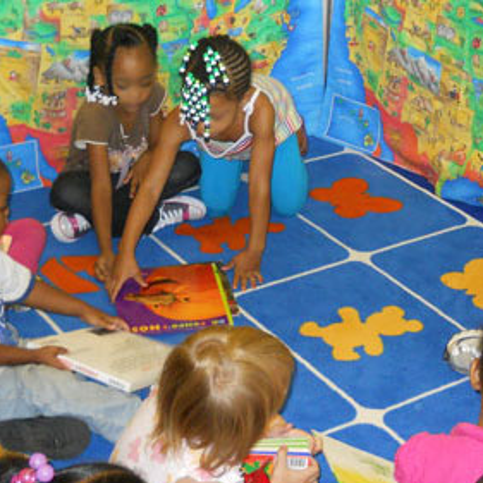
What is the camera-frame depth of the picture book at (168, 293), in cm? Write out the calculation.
Opposite edges: (114, 304), (232, 292)
Real size across the view ≈ 32.6 cm
Size in the image = √((232 − 114)² + (304 − 292)²) = 119 px
Focal length ≈ 980 px
Depth = focal length × real size ÷ size in the image = 980 × 32.6 ÷ 119 = 268.5 cm
